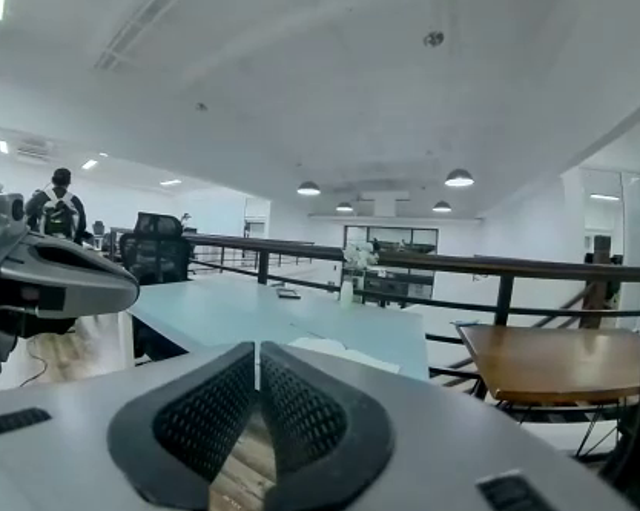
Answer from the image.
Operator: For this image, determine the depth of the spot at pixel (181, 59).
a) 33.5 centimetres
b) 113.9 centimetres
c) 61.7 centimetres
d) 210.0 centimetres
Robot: d)
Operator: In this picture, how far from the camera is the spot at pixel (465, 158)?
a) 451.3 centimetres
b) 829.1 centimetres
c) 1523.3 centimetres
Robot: a)
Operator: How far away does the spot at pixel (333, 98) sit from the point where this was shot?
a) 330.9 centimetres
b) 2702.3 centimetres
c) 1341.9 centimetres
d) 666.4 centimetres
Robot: a)
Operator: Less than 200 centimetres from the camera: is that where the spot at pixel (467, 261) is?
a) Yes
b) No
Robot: a)
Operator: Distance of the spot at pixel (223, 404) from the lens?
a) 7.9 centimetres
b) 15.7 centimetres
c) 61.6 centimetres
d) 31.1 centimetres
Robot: a)
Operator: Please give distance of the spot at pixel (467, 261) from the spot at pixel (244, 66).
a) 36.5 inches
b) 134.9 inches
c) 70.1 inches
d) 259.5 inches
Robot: b)
